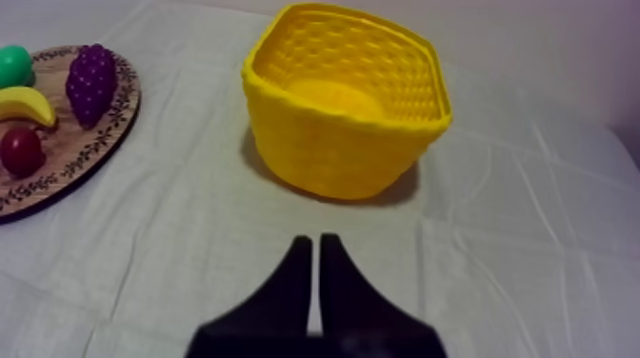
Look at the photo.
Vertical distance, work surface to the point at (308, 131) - 8 centimetres
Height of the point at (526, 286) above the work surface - 0 centimetres
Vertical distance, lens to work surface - 26 centimetres
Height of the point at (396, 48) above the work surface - 8 centimetres
